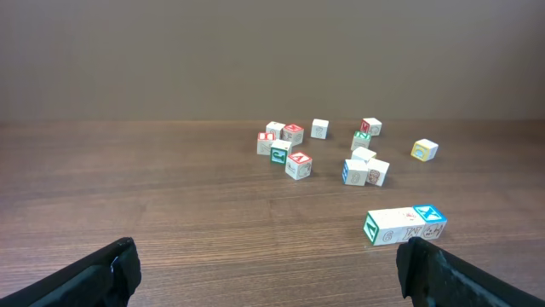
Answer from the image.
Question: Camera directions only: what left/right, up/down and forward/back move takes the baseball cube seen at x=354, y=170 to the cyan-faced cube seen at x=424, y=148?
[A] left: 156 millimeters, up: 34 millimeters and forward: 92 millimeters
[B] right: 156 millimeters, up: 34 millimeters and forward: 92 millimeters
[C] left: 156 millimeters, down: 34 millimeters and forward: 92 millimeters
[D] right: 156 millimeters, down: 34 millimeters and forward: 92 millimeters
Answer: B

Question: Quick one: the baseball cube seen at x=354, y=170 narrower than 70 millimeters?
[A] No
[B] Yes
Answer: B

